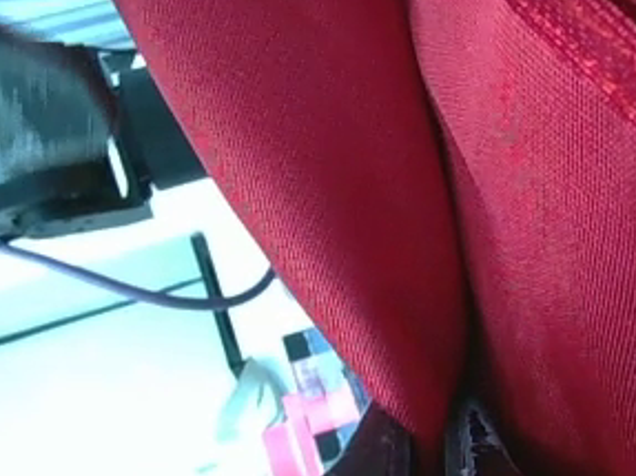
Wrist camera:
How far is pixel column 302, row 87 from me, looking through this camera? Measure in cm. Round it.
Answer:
13 cm
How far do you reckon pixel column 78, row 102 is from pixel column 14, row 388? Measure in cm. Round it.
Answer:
305 cm
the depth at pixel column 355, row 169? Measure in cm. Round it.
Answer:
13 cm
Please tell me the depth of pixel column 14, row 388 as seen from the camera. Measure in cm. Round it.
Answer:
299 cm
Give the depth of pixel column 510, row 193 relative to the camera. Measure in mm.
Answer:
111 mm
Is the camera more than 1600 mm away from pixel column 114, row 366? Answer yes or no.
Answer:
yes
